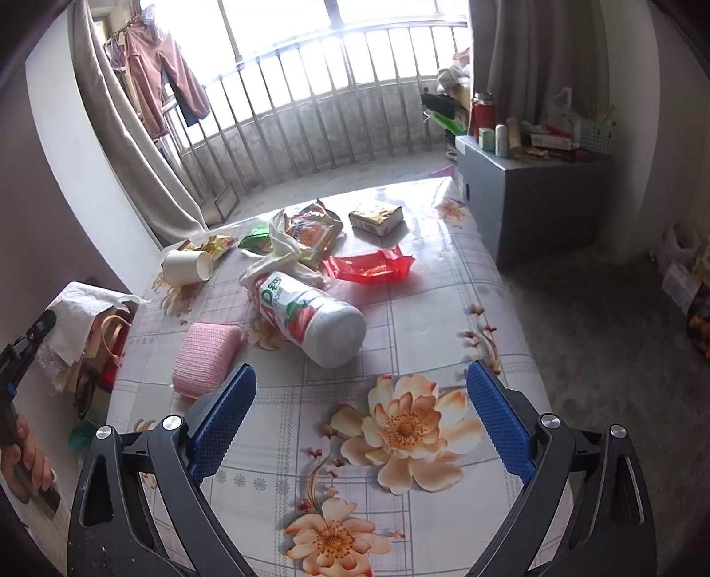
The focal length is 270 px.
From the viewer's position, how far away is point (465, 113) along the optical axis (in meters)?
1.127

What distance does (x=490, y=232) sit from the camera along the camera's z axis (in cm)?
88.3

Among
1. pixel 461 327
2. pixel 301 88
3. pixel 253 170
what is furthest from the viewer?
pixel 253 170

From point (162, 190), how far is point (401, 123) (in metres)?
1.608

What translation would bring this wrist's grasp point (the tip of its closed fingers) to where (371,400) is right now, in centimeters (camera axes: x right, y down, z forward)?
(0.7, 6.5, 11.7)

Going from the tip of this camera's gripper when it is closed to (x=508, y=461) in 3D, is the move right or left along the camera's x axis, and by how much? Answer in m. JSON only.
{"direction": "right", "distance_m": 0.046}

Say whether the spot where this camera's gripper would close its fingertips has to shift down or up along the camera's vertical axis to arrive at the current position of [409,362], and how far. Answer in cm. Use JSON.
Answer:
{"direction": "down", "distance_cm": 3.2}

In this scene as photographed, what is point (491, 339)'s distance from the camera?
0.250 metres

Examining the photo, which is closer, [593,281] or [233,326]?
[233,326]

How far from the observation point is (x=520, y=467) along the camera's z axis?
0.059 m

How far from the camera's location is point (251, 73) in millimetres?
1291

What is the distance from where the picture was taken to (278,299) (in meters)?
0.281

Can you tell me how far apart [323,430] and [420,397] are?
0.319 ft

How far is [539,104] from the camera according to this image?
72.9 cm

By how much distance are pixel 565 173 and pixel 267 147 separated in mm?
1876

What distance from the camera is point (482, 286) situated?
29.8cm

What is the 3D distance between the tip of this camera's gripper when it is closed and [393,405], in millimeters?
130

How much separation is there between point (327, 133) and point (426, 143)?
29.26 inches

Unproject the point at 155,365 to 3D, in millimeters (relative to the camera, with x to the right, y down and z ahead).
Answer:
(-326, 113, 328)

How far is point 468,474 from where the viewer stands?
17.7cm

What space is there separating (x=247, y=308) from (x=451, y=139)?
1241 mm

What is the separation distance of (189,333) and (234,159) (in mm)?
1960

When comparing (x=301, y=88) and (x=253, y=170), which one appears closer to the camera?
(x=301, y=88)

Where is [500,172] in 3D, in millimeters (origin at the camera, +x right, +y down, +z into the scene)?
(409, -360, 682)

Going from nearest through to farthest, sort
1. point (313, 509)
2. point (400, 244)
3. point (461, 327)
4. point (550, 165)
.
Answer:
point (313, 509) < point (461, 327) < point (400, 244) < point (550, 165)

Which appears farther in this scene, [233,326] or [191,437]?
[233,326]

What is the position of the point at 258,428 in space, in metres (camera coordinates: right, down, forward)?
(-0.109, 0.141, 0.246)
